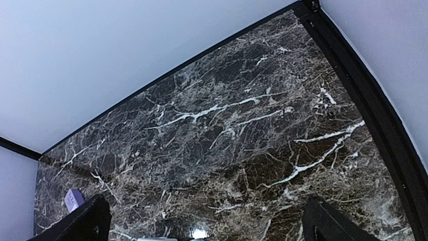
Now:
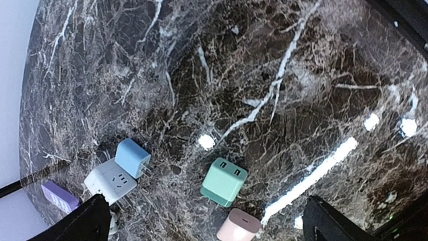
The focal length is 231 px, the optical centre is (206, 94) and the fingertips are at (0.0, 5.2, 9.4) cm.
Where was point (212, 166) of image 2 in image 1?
out of view
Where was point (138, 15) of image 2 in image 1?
[275, 166]
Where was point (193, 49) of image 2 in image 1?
[300, 219]
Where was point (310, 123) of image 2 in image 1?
out of view
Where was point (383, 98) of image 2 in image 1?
out of view
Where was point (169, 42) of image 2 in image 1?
[286, 202]
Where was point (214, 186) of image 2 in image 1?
out of view
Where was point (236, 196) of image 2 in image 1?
out of view
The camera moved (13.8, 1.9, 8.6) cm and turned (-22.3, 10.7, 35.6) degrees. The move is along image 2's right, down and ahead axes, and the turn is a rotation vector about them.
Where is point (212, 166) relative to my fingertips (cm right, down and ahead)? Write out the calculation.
Same point in image 1: out of view, so can't triangulate
Depth ~ 24.5 cm
Right of the camera ~ 0.7 cm
Down from the camera ~ 7.9 cm
From the fingertips = (right, down, depth) - fingertips = (0.7, 7.9, 24.5) - (0.0, 5.2, 9.4) = (0.7, 2.7, 15.1) cm
If I closed now, would that point be between the fingertips? no
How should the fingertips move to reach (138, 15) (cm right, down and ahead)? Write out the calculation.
Same point in image 1: (275, 166)
Lens distortion: too large to triangulate
Depth ~ 27.8 cm
Right of the camera ~ -8.8 cm
Down from the camera ~ -10.1 cm
From the fingertips = (right, down, depth) - fingertips = (-8.8, -10.1, 27.8) - (0.0, 5.2, 9.4) = (-8.8, -15.3, 18.4) cm
If I closed now, would that point be between the fingertips? no
